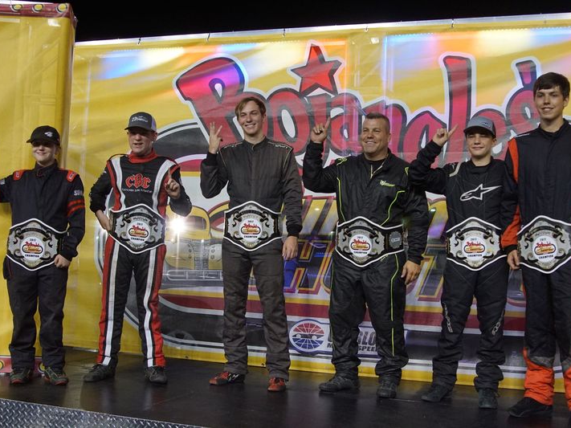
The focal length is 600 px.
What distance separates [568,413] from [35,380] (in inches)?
113

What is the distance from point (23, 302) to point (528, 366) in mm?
2725

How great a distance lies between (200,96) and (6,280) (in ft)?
6.17

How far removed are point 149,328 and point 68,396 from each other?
2.02 ft

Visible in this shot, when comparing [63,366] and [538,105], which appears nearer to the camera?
[538,105]

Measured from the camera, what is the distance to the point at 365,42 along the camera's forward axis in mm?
4082

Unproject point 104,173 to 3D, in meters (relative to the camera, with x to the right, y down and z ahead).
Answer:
(-1.12, -0.25, 3.67)

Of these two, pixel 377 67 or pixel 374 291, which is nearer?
pixel 374 291

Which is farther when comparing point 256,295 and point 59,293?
point 256,295

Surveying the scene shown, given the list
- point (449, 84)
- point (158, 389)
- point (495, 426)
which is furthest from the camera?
point (449, 84)

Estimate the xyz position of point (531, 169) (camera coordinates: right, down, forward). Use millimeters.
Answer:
(1233, -222, 2997)

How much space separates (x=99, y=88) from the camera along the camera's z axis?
183 inches

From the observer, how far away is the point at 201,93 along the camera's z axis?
4.46 metres

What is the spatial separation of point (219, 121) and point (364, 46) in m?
1.18

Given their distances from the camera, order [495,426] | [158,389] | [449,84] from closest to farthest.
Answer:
1. [495,426]
2. [158,389]
3. [449,84]

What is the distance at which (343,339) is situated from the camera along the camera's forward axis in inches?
134

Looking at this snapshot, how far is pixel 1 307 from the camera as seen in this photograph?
3575 millimetres

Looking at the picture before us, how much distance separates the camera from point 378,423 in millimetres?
2711

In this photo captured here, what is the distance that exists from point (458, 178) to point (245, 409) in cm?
168

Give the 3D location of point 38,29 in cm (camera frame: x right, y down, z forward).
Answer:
(-154, -115, 371)

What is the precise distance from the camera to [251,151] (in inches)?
139

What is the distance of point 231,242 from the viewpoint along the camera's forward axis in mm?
3481

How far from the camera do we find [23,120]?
3.66 metres
